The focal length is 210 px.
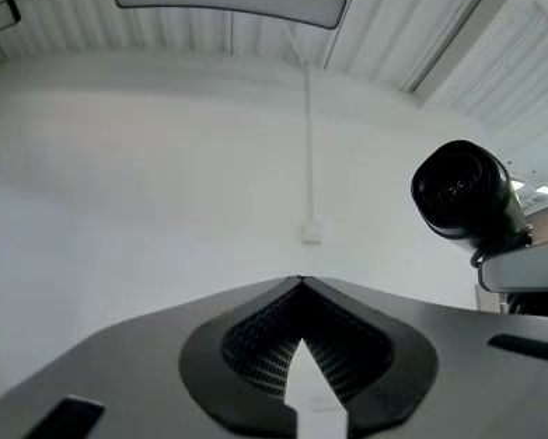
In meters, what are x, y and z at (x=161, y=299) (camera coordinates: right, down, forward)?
(-0.436, 0.323, 0.802)

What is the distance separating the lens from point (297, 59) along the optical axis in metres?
1.237

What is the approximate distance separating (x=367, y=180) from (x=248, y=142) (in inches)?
26.23

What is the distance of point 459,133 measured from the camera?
129.9 centimetres

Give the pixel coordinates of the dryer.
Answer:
(464, 188)

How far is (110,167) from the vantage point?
0.912 metres

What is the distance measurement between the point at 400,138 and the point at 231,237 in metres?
1.203

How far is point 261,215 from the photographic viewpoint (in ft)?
3.076

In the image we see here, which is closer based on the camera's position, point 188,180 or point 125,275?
point 125,275

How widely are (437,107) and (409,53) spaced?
63.4 centimetres

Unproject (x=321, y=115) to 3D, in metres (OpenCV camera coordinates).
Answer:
(0.282, -0.621, 1.143)

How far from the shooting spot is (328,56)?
1184 millimetres

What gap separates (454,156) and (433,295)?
3.751 feet

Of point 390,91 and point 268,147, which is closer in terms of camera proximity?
point 268,147

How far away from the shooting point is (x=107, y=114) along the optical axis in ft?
3.234

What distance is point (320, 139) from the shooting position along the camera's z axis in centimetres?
108.7

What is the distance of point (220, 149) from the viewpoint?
3.296 feet

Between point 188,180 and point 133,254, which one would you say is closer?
point 133,254
